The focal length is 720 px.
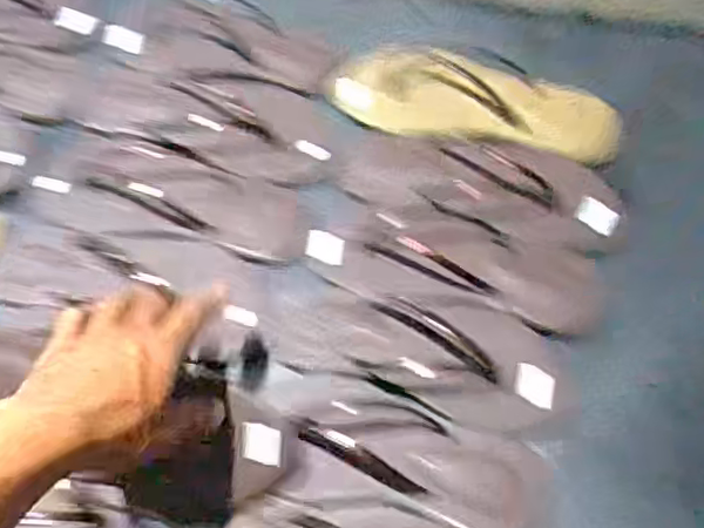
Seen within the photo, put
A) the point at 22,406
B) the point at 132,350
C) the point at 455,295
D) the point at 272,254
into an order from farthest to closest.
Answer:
the point at 272,254 → the point at 455,295 → the point at 132,350 → the point at 22,406

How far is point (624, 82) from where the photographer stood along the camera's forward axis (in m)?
0.611

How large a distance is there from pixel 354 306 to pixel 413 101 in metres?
0.204

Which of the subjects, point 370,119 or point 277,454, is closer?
point 277,454

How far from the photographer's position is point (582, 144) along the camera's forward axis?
1.915 ft

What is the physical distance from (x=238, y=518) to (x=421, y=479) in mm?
129

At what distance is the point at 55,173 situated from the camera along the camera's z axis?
0.648m

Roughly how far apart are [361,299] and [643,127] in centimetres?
26.7

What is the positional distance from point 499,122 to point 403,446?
286 mm

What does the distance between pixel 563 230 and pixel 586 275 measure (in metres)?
0.040

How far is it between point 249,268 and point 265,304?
0.036 metres

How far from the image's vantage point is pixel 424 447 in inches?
19.67

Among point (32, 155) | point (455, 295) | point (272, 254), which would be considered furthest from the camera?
point (32, 155)

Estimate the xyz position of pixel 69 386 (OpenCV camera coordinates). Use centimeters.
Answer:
(-14.7, 6.4, 37.3)

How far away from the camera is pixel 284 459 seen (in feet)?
1.649

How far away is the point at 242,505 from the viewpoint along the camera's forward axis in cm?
49.8

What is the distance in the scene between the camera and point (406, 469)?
498mm

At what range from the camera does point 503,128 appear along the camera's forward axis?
23.99 inches

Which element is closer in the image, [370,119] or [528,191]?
[528,191]

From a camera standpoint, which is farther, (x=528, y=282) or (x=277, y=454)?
(x=528, y=282)

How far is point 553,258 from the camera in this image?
56.7cm

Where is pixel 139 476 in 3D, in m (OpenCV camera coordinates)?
(-0.149, 0.149, 0.503)

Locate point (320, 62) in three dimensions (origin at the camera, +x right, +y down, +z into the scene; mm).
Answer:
(-29, -188, 671)
